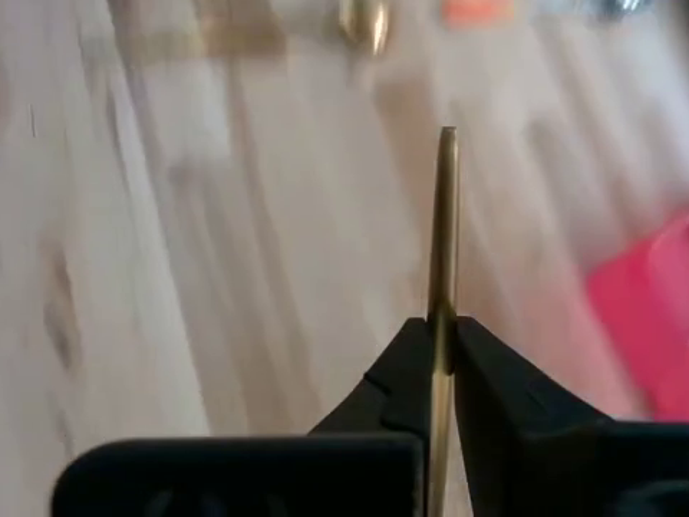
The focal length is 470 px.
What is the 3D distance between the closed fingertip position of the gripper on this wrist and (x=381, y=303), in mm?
147

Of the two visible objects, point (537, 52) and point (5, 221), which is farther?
point (537, 52)

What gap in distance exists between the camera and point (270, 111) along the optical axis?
0.27 meters

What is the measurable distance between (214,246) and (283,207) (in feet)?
0.14

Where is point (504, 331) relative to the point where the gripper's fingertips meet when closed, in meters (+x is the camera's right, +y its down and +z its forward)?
(0.070, 0.023, 0.153)

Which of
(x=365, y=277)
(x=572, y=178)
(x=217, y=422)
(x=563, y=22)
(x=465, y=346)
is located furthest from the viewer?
(x=563, y=22)

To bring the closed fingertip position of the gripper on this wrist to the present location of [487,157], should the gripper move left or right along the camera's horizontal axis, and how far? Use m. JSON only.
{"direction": "right", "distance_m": 0.067}

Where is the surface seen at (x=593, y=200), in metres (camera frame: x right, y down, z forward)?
(0.164, -0.038, 0.289)

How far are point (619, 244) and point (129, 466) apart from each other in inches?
12.42

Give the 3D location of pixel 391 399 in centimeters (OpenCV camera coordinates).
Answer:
(0.7, 2.0, 6.6)

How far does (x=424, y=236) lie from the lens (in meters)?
0.27

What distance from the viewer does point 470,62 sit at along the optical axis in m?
0.30

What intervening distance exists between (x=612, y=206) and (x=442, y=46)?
15.4 centimetres

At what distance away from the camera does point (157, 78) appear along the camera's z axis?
0.27m

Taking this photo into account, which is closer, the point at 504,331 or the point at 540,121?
the point at 504,331

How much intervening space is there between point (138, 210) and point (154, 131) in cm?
4.5

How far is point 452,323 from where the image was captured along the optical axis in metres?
0.10

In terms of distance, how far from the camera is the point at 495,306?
26.3 centimetres

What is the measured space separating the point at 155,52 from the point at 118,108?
40mm

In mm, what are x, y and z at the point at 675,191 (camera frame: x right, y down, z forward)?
(231, -47, 300)

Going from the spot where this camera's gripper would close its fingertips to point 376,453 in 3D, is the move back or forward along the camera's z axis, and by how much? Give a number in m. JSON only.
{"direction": "back", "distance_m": 0.073}

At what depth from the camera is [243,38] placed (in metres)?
0.28

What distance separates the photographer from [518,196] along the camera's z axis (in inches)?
11.10

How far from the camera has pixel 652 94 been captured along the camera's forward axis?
31.8cm

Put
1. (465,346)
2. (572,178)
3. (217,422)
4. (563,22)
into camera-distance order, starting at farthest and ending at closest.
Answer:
1. (563,22)
2. (572,178)
3. (217,422)
4. (465,346)

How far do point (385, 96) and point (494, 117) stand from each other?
0.07m

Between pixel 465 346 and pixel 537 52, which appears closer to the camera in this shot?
pixel 465 346
